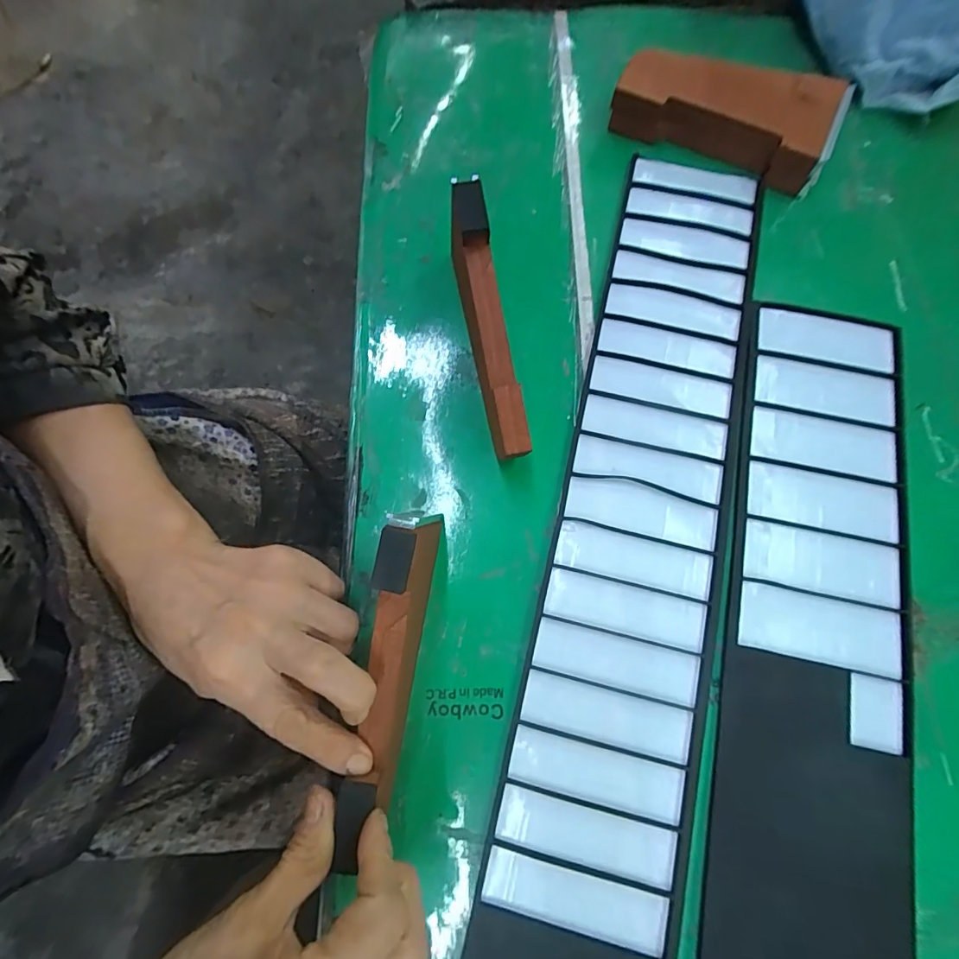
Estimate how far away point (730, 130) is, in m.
0.331
